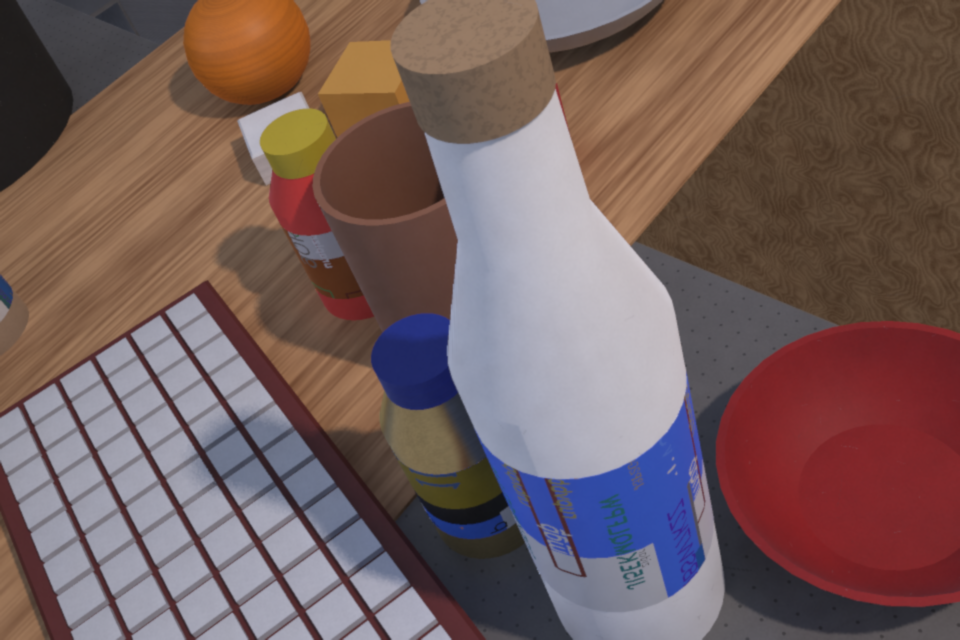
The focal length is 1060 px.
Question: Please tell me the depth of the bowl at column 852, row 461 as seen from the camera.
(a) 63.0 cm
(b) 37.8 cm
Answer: (b) 37.8 cm

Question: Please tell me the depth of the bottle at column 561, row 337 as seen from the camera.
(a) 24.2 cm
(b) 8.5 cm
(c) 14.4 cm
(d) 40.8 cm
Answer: (a) 24.2 cm

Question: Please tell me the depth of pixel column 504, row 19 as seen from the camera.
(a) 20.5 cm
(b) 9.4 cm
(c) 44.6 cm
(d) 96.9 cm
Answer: (a) 20.5 cm

